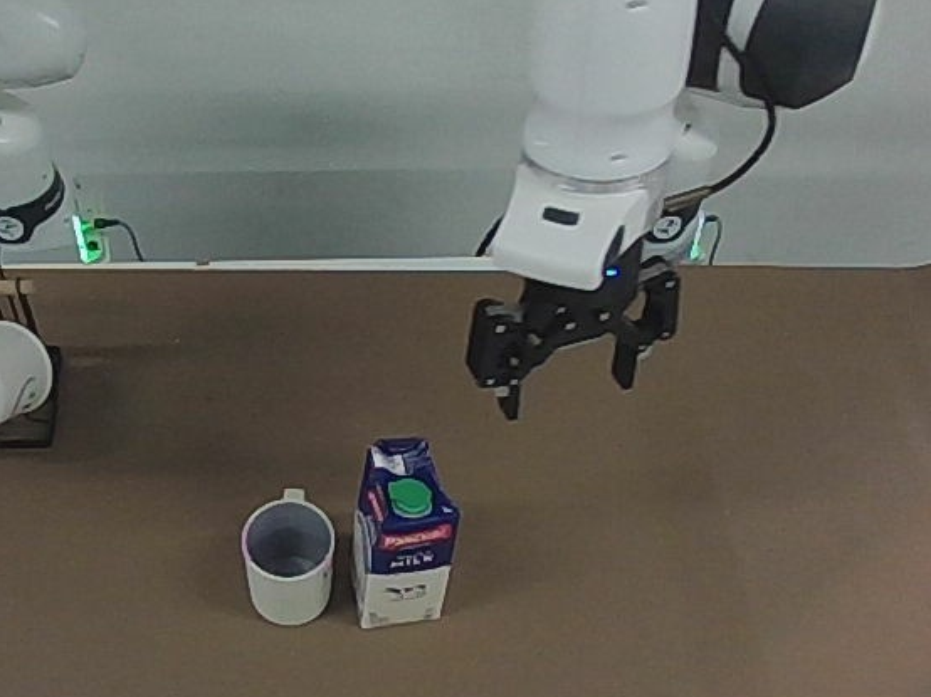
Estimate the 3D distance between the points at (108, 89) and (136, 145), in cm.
12.1
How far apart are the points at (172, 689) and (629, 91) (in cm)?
63.1
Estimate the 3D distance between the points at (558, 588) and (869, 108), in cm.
134.7
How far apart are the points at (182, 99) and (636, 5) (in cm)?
137.5
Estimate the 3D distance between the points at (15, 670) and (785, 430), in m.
0.82
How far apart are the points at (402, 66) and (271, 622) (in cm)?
113.3
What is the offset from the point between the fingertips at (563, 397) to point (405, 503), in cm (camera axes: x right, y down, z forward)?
-11.6, 8.1, 4.9
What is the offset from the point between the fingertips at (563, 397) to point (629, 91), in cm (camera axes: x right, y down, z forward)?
-1.5, -14.5, -23.1
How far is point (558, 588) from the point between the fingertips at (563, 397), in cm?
28.2
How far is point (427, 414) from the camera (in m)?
1.12
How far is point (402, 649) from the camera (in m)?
0.96
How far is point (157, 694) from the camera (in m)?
0.92
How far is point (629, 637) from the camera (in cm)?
96.9
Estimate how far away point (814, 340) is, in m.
1.19
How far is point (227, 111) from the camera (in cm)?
177.6
